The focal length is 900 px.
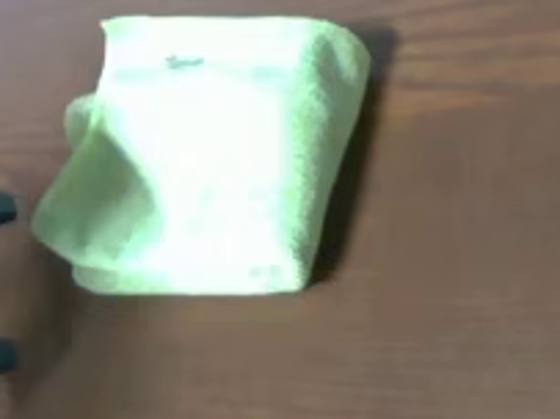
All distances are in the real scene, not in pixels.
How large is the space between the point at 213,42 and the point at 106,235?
0.335ft

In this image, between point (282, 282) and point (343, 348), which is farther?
point (282, 282)

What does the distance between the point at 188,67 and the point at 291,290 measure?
11.8 cm

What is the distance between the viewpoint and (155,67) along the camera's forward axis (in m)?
0.46

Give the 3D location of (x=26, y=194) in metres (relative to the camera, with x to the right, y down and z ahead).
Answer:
(-0.146, -0.007, 0.591)

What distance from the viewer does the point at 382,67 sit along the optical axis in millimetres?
441

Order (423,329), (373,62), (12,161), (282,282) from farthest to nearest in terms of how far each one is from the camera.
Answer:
(12,161) → (373,62) → (282,282) → (423,329)

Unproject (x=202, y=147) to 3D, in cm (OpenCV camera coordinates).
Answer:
(-3.2, -2.7, 42.8)

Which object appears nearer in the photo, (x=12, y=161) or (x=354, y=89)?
(x=354, y=89)

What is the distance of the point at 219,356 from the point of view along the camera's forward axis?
414mm

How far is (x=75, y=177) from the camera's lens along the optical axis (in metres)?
0.46

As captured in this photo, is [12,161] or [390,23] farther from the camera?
[12,161]

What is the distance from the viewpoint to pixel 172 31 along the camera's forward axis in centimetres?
46.1

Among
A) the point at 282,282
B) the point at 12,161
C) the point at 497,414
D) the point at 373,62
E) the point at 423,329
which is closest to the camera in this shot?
the point at 497,414

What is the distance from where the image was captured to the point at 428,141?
0.40 metres

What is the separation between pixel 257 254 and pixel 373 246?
1.93 inches

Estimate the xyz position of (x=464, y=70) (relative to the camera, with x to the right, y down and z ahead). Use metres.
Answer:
(0.083, -0.063, 0.403)

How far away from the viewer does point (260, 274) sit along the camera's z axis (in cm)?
39.9

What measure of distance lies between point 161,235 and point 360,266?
9.7 centimetres

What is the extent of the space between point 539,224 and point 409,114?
0.10 metres

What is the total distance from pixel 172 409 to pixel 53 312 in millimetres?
122

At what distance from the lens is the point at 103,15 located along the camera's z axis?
64.5cm

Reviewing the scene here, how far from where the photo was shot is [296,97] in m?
0.40
